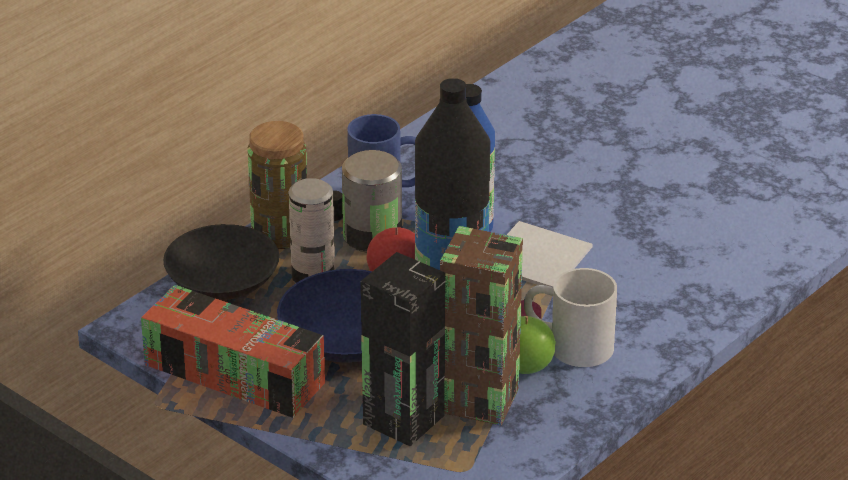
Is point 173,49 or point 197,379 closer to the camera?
point 197,379

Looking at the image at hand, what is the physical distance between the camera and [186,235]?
3200 mm

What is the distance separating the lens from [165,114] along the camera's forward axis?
3524mm

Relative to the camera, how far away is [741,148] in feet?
11.22

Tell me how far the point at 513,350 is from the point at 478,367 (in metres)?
0.05

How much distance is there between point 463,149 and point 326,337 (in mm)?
294

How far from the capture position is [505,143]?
3429mm

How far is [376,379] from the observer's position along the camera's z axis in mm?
2907

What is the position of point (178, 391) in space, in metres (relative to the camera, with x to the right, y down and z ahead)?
(-0.285, 0.176, 3.010)

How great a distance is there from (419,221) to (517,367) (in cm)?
21.5

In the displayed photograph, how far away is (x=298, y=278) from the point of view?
3.16 metres

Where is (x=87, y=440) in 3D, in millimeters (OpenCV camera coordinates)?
(-358, 213, 2761)

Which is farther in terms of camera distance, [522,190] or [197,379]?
[522,190]

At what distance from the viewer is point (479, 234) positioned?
9.481 ft

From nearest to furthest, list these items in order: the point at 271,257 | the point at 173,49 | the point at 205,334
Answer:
1. the point at 205,334
2. the point at 271,257
3. the point at 173,49

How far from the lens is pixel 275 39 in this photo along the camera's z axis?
11.957 ft

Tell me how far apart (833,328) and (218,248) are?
5.618 ft
